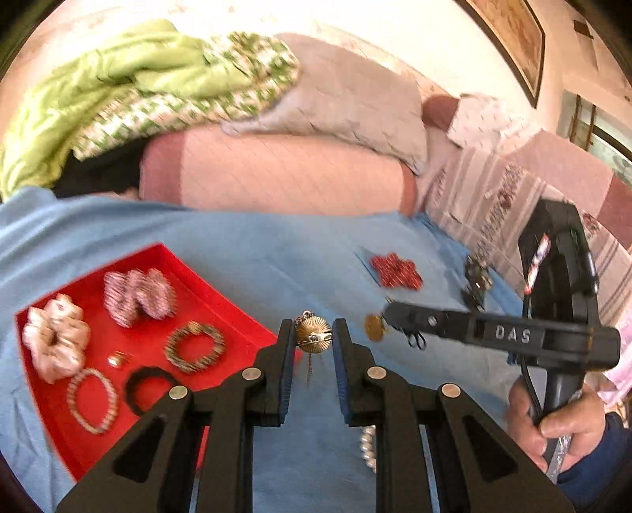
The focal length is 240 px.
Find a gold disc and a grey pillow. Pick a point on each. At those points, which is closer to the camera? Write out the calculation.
Gold disc: pixel (312, 332), depth ≈ 12.3 cm
Grey pillow: pixel (347, 97), depth ≈ 53.5 cm
Comparison: 12.3 < 53.5
Closer to the camera: gold disc
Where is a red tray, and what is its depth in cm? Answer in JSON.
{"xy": [222, 317], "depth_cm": 25.7}
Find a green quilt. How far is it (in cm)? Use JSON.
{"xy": [231, 77], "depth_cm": 37.1}
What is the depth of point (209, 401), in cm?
6.8
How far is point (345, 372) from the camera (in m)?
0.081
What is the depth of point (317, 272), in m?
0.385
